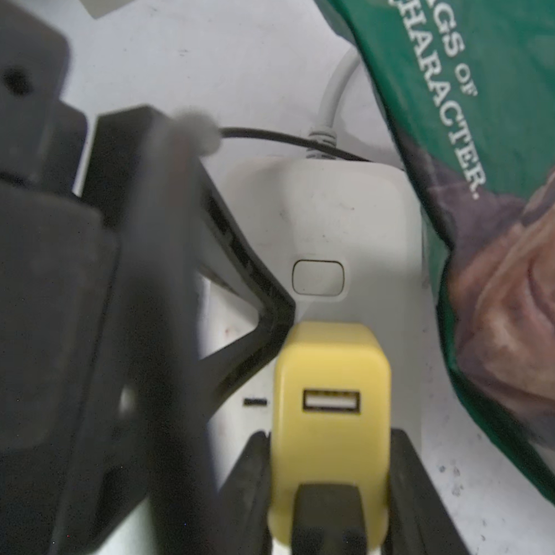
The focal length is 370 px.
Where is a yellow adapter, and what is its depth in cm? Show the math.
Position in the image: (332, 368)
Edges: (271, 434), (389, 437)
Size in the image = √((389 − 271)² + (437 − 434)²) = 118 px
Physical size ≈ 2.4 cm
Depth = focal length × physical size / size in the image = 370 × 2.4 / 118 = 7.5 cm
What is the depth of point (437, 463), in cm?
15.1
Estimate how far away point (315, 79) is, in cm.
16.6
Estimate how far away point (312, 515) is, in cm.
6.7
